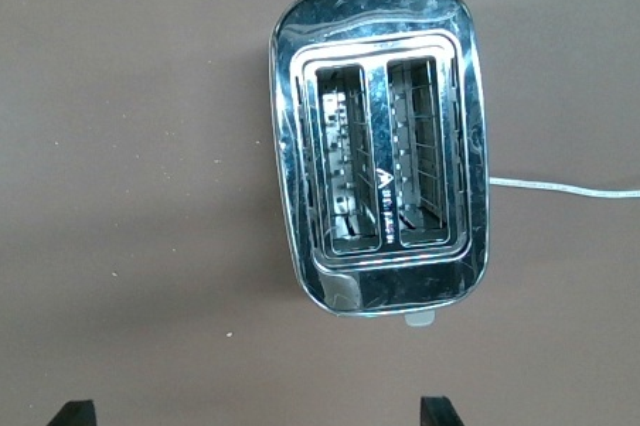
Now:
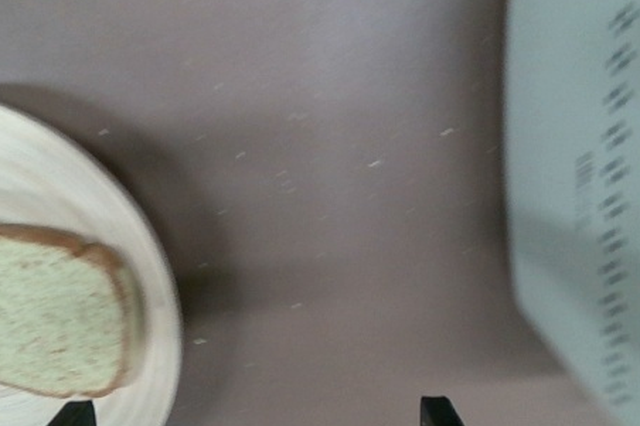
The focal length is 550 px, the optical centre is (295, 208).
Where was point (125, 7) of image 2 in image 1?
[76, 69]
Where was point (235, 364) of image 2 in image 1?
[143, 285]
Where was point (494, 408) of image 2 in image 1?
[304, 311]
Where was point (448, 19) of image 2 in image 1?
[256, 75]
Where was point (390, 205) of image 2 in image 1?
[230, 182]
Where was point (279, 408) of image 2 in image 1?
[171, 314]
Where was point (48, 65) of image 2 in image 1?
[31, 102]
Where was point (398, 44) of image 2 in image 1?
[229, 89]
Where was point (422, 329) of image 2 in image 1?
[255, 259]
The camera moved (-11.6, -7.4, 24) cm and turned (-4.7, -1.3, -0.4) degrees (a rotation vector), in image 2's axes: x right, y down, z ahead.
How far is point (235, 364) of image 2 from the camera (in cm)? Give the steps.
Same point in image 1: (143, 285)
Lens distortion: small
With the camera's turn undone = (143, 285) rotated by (4.7, 1.3, 0.4) degrees = (157, 238)
Parallax in y = 238 - 364 = -126 px
Pixels from centre = 238 - 208 = 30 px
Depth = (focal length · move down - pixels from centre · move ahead) / parallax = (550 · (-7.4) - 30 · 24) / (-126) = (-4070 - 720) / (-126) = -4790 / (-126) = 38.0 cm
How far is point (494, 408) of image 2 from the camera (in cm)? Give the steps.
Same point in image 1: (304, 311)
Lens distortion: small
With the camera's turn undone = (304, 311) rotated by (4.7, 1.3, 0.4) degrees = (316, 265)
Parallax in x = 316 - 494 = -178 px
Pixels from centre = 316 - 295 = 21 px
Depth = (focal length · move right - pixels from centre · move ahead) / parallax = (550 · (-11.6) - 21 · 24) / (-178) = (-6380 - 504) / (-178) = -6884 / (-178) = 38.7 cm
